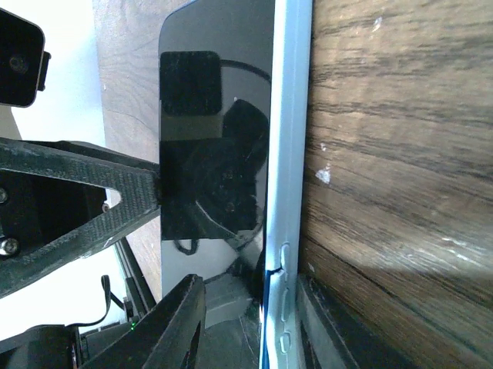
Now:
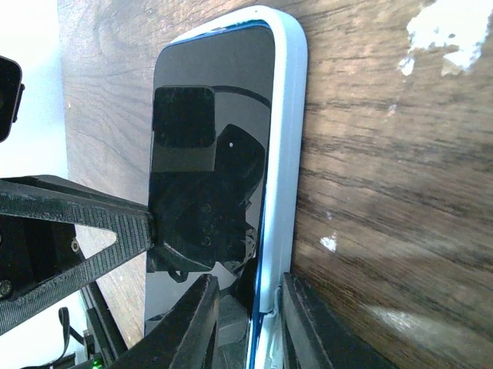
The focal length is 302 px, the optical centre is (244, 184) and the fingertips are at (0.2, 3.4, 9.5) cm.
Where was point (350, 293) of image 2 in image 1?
[343, 222]
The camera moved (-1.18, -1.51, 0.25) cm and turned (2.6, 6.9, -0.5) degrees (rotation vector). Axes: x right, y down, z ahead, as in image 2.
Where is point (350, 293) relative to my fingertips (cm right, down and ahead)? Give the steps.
In image 1: (343, 222)
Lens distortion: small
Corrected for the turn = (343, 222) rotated by (-2.6, -6.9, 0.5) degrees = (304, 235)
Parallax in y = 235 - 293 = -58 px
Pixels from centre = 235 - 184 = 51 px
Depth = (focal length · move down - pixels from centre · move ahead) / parallax = (302 · (-1.51) - 51 · 0.25) / (-58) = (-456.02 - 12.75) / (-58) = -468.77 / (-58) = 8.1 cm
Right of the camera = (x - centre x) · depth / focal length = (350 - 244) · 8.1 / 302 = 2.8 cm
Down from the camera = (y - centre y) · depth / focal length = (293 - 184) · 8.1 / 302 = 2.9 cm
Offset = (right, down, depth) - fingertips = (2.8, 2.9, 8.1) - (0.2, 3.4, 9.5) = (2.6, -0.5, -1.4) cm
Between the fingers? maybe
